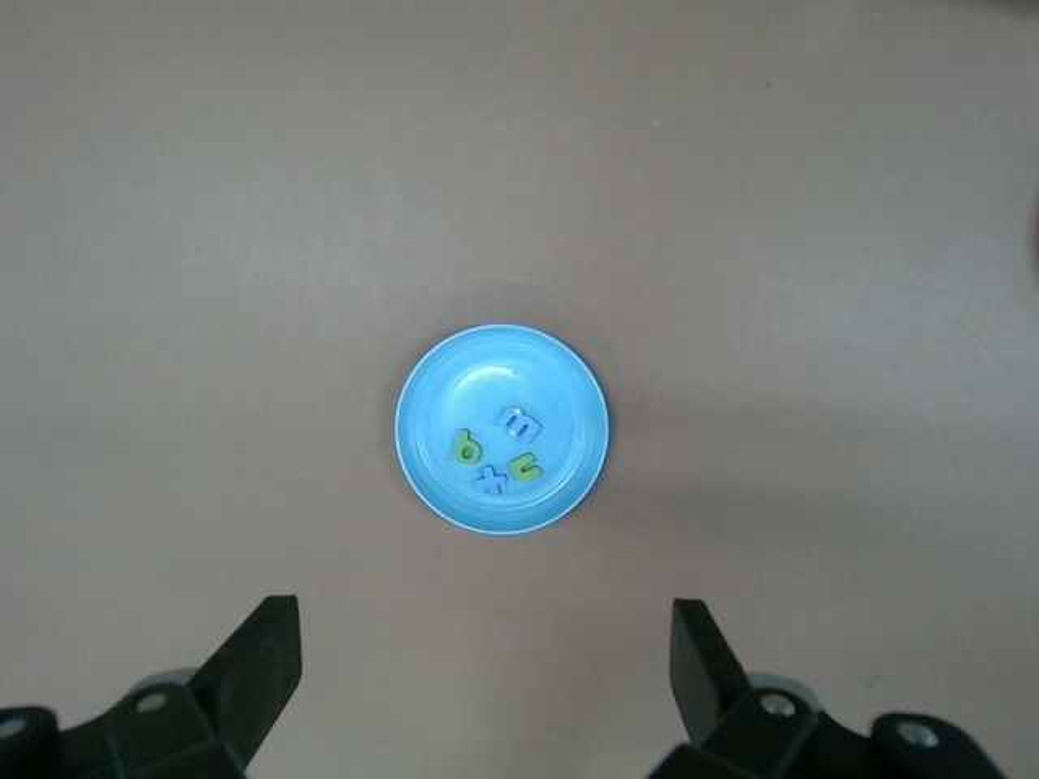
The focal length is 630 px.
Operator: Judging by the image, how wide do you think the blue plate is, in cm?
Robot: 20.1 cm
